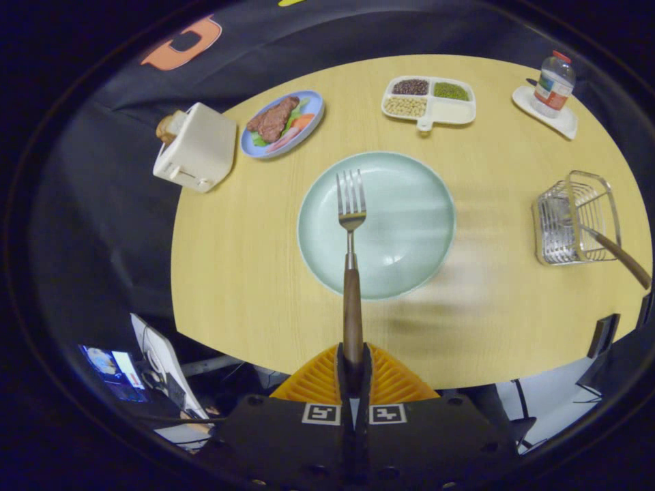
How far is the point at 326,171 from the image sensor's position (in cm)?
29.9

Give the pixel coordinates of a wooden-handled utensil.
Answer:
(622, 256)

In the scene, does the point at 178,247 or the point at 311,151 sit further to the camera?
the point at 178,247

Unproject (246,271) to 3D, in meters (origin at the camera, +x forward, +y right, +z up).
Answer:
(0.371, -0.145, -0.052)

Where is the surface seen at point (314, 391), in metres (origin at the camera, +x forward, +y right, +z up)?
(0.081, -0.010, -0.079)

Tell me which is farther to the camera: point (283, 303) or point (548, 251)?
point (283, 303)

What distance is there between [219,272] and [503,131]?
59.9 cm

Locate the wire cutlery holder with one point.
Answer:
(571, 221)

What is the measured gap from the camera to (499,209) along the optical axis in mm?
215

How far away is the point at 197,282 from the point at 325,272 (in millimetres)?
347

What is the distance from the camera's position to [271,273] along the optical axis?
0.35m

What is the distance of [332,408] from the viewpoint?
0.205 feet

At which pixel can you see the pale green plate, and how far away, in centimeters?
[411, 225], 26.1 centimeters

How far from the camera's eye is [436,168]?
262 mm

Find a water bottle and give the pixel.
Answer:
(554, 85)

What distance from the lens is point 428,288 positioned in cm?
24.1

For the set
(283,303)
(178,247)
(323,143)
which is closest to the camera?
(283,303)

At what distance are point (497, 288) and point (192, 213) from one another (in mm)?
672

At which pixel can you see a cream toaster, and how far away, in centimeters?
(196,146), 32.8 centimeters

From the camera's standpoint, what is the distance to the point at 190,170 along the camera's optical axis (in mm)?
357

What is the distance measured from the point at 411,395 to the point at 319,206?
11.19 inches

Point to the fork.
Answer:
[351,225]

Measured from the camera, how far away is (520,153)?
0.20 metres
